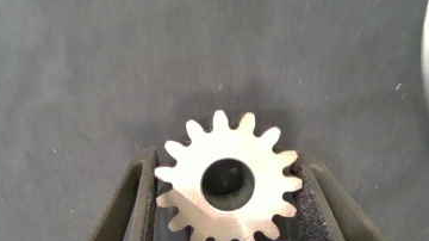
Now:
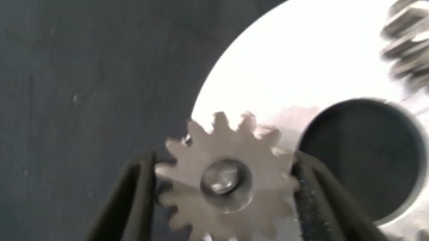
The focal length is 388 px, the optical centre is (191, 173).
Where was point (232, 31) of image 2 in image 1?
out of view
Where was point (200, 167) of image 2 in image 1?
moved
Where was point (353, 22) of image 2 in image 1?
out of view
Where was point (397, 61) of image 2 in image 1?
out of view
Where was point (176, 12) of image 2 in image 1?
out of view
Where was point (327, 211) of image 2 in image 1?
on the gripper
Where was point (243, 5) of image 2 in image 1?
out of view
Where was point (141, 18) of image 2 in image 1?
out of view
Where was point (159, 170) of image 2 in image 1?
on the gripper
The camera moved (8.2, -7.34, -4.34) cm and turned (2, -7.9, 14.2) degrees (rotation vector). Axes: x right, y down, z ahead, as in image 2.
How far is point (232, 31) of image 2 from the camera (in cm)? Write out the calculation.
In image 1: out of view, so can't triangulate
Depth by eye ≈ 15.6 cm
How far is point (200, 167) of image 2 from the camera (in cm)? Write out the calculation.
In image 1: it moved, so can't triangulate
Depth by eye ≈ 11.1 cm
